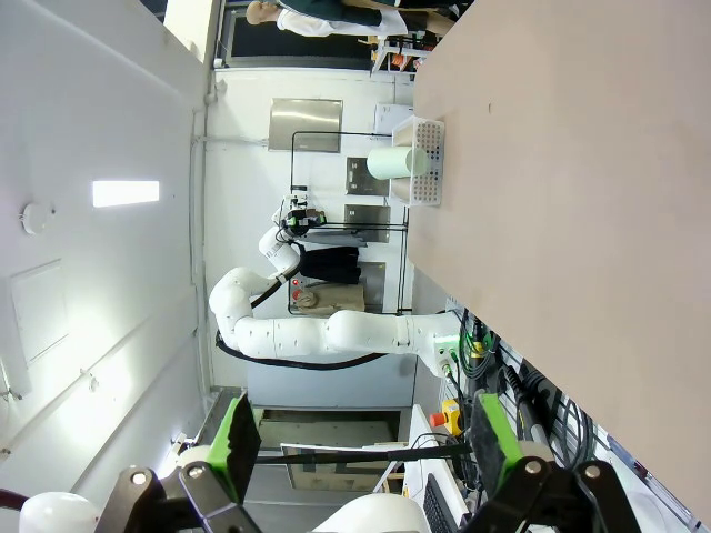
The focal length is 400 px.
**Estimate depth: the spot at pixel (x=56, y=398). In meters, please.**
~1.74 metres

**Need depth of the spot at pixel (x=206, y=210) from the camera. In meters, please.**
~4.10 metres

**how far away is the spot at pixel (x=56, y=398) from the spot at pixel (x=174, y=295)
In meters, please.**
~1.90 metres

**Okay, the spot at pixel (x=137, y=278) versus the spot at pixel (x=23, y=311): which one's closer to the camera?**
the spot at pixel (x=23, y=311)

**Give me the range from the camera to the spot at pixel (x=174, y=295). In meters, please.**
~3.57 metres

**how far away is the spot at pixel (x=137, y=278) from the spot at pixel (x=206, y=210)
In meters, please.**
~1.51 metres

